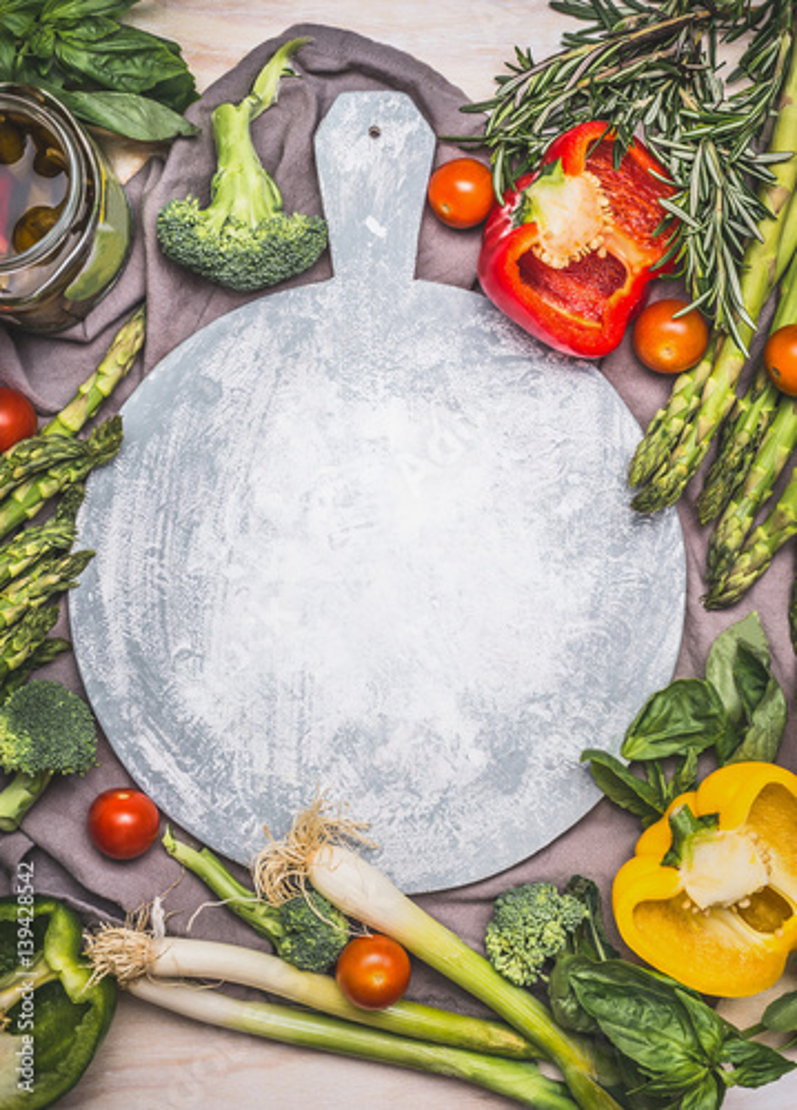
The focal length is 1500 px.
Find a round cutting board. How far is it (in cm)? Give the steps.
Position in the image: (371, 553)
Edge pixels: (351, 94), (405, 886)
Span in the image = √((405 − 351)² + (886 − 94)²) = 794 px
Actual span ≈ 32.5 cm
Distance = focal length × actual span ÷ span in the image = 1500 × 32.5 ÷ 794 = 61.4 cm
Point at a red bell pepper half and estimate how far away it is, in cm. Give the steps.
Position in the image: (578, 243)
Edge pixels: (542, 340), (609, 125)
Span in the image = √((609 − 542)² + (340 − 125)²) = 225 px
Actual span ≈ 9.0 cm
Distance = focal length × actual span ÷ span in the image = 1500 × 9.0 ÷ 225 = 60.0 cm
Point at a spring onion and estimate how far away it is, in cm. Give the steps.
Position in the image: (289, 986)
Edge pixels: (89, 937), (538, 1053)
Span in the image = √((538 − 89)² + (1053 − 937)²) = 464 px
Actual span ≈ 18.3 cm
Distance = focal length × actual span ÷ span in the image = 1500 × 18.3 ÷ 464 = 59.2 cm
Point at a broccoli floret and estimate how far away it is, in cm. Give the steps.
Position in the image: (243, 205)
Edge pixels: (234, 287), (287, 43)
Span in the image = √((287 − 234)² + (287 − 43)²) = 250 px
Actual span ≈ 10.1 cm
Distance = focal length × actual span ÷ span in the image = 1500 × 10.1 ÷ 250 = 60.6 cm
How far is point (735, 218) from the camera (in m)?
0.59
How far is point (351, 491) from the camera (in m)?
0.61
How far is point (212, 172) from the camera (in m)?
0.62
